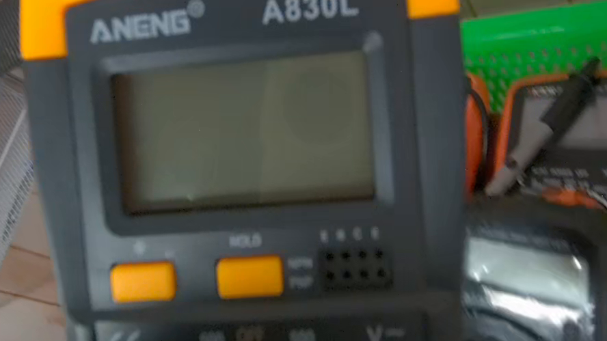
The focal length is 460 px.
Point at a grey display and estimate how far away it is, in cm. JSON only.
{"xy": [245, 134], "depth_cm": 6.9}
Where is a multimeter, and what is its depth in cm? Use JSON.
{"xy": [240, 42], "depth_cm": 6.8}
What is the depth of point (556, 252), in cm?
18.3
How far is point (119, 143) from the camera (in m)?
0.070
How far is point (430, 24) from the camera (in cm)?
6.8
